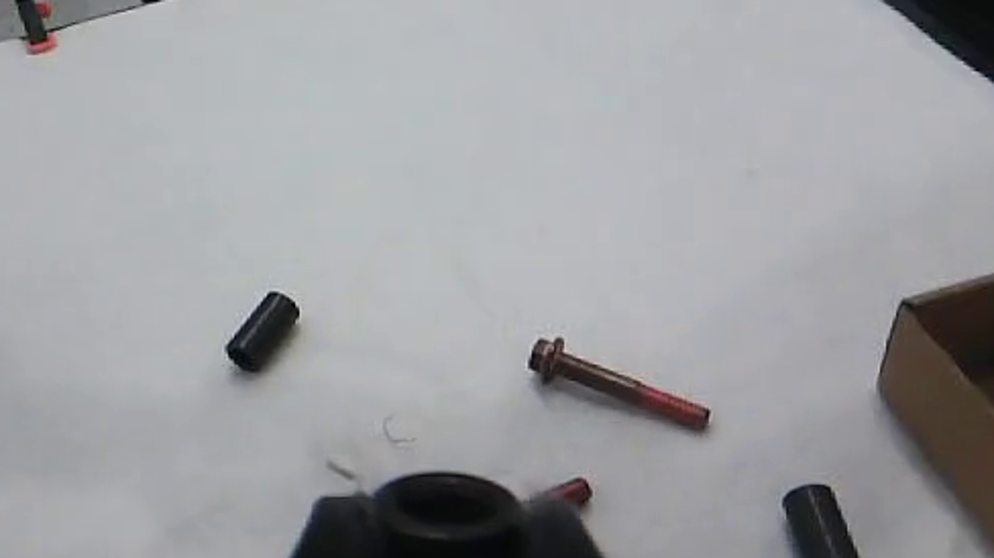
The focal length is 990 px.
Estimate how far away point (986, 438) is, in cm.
33.5
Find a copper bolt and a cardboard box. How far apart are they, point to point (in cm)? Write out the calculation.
Copper bolt: at (548, 361), depth ≈ 40.8 cm
Cardboard box: at (956, 341), depth ≈ 38.0 cm
Difference in the image plane ≈ 15.1 cm
Depth difference = 40.8 - 38.0 = 2.8 cm
Total distance = √(difference in the image plane² + depth difference²) = √(15.1² + 2.8²) = 15.4 cm
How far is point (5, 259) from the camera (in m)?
0.506
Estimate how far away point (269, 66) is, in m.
0.602
